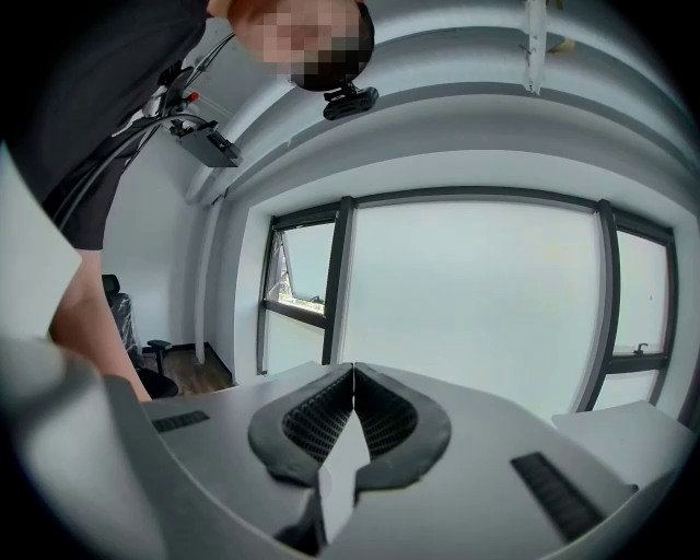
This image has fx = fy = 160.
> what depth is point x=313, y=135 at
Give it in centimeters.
~75.0 cm.
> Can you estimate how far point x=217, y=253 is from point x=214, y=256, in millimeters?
~46 mm.
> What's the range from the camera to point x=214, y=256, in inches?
~63.1 in.
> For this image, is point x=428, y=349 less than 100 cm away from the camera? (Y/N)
Y.
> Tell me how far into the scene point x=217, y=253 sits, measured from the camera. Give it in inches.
~63.7 in.
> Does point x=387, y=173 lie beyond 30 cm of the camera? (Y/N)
Y.
